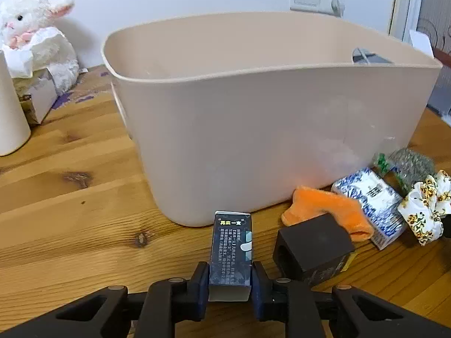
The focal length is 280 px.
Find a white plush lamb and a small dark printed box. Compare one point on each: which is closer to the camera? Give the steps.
White plush lamb: at (37, 34), depth ≈ 31.7 cm
Small dark printed box: at (232, 249), depth ≈ 15.0 cm
Comparison: 15.0 < 31.7
Answer: small dark printed box
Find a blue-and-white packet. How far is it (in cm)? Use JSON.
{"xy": [373, 197], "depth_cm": 19.9}
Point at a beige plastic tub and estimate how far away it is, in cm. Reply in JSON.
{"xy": [267, 115], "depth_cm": 13.9}
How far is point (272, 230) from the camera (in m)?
0.204
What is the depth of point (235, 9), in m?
0.529
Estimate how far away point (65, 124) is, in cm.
32.8
